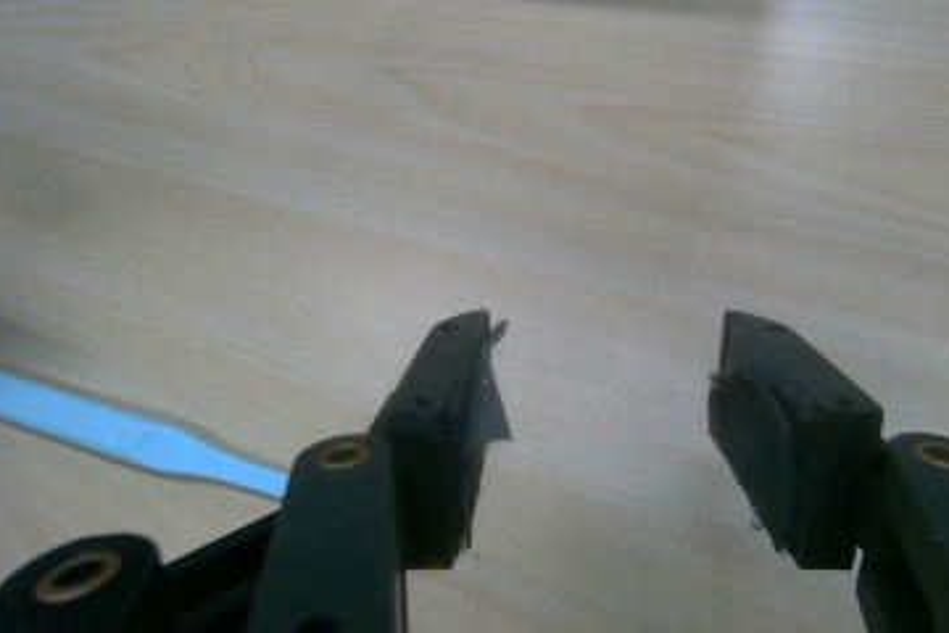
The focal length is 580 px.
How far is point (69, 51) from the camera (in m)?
0.278
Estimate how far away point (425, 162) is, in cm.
20.0
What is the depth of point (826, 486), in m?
0.071
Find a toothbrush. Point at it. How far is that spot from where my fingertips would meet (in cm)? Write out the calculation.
Where the fingertips would meet: pixel (598, 349), depth ≈ 11.2 cm
Toothbrush: pixel (127, 441), depth ≈ 16.9 cm
Ahead = object depth − fingertip depth = 16.9 − 11.2 = 5.7 cm
Right of the fingertips ≈ -13.5 cm
Down from the fingertips ≈ 3.1 cm
Straight-line distance = √(ahead² + right² + down²) = √(5.7² + (-13.5)² + 3.1²) = 15.0 cm
